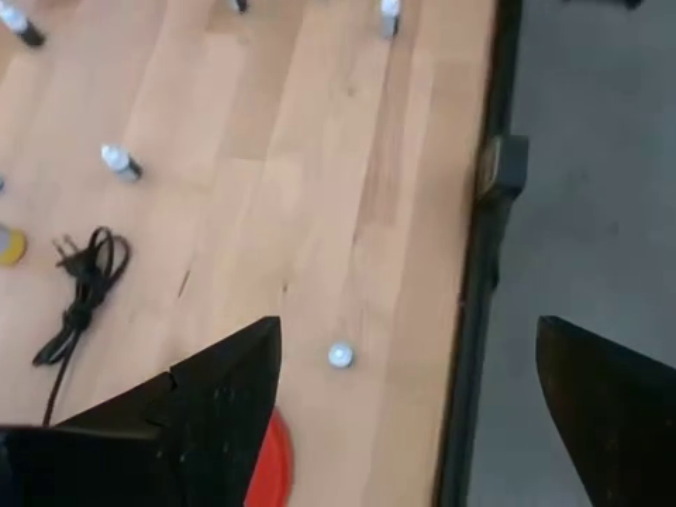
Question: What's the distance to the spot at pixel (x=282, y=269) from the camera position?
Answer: 15.8 in

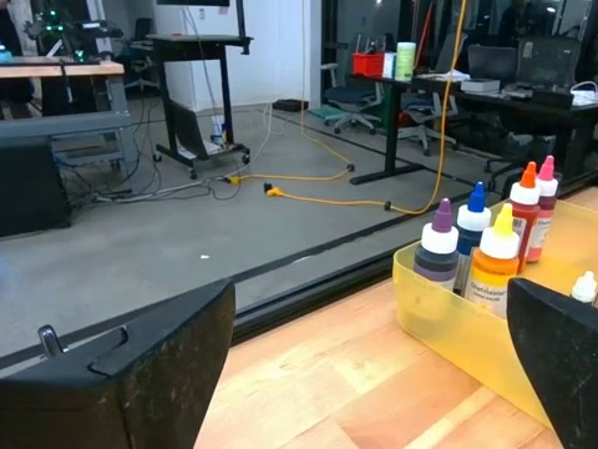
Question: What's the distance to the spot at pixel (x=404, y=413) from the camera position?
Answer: 10.7 in

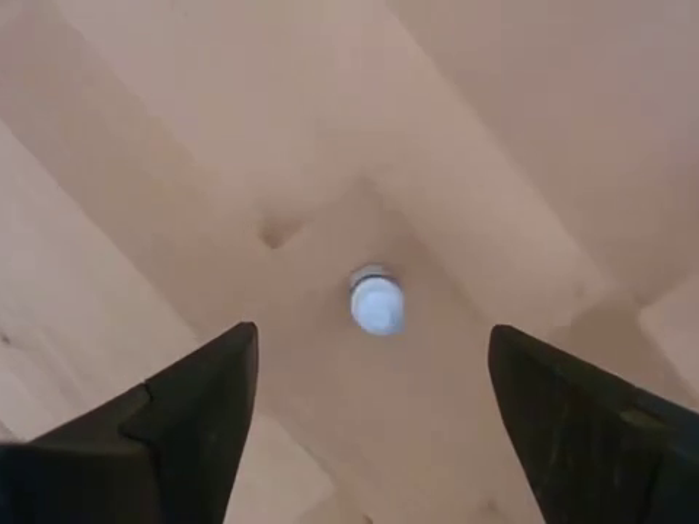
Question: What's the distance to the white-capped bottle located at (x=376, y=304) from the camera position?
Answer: 6.0 in

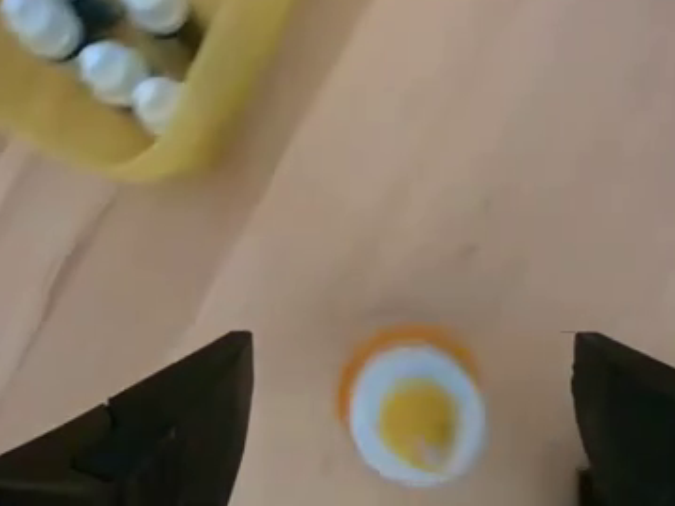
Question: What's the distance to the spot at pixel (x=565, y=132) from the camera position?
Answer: 8.9 in

